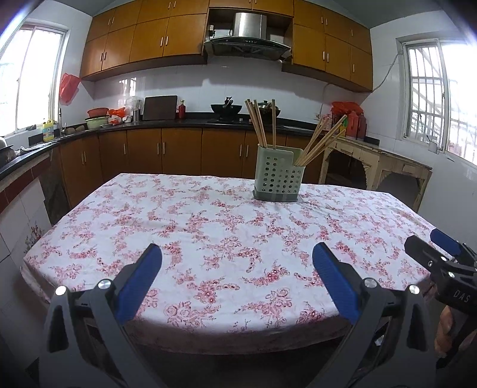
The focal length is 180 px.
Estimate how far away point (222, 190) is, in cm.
53.0
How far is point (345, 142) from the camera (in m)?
1.197
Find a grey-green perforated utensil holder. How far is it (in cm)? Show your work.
Pixel: (277, 178)
Edges: (255, 171), (302, 176)
Apparent size = √((302 − 255)² + (176 − 171)²) = 47 px
True size ≈ 12.9 cm
Distance = focal length × true size ÷ apparent size = 180 × 12.9 ÷ 47 = 49.4 cm
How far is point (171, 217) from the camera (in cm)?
37.5
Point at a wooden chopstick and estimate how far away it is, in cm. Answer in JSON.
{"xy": [257, 109], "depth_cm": 37.5}
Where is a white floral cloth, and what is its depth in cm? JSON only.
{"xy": [237, 284], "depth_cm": 23.6}
